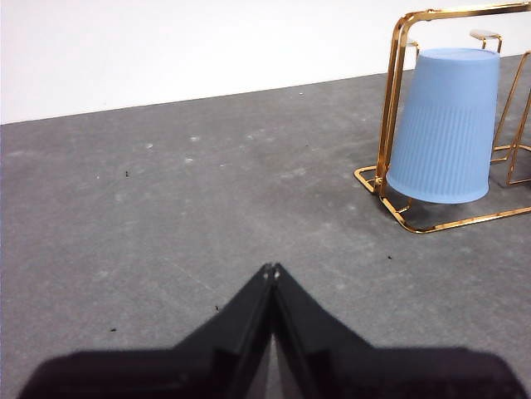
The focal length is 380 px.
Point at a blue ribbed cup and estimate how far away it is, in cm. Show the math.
Position in the image: (440, 165)
Edges: (435, 202), (450, 48)
Span in pixels = sqrt((450 - 435)^2 + (202 - 48)^2) = 155 px
True span: about 11.5 cm
Distance from the camera = focal length * true span / span in pixels = 380 * 11.5 / 155 = 28.2 cm
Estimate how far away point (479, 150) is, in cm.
28.3
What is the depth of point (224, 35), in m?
0.666
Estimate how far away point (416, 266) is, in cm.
29.6
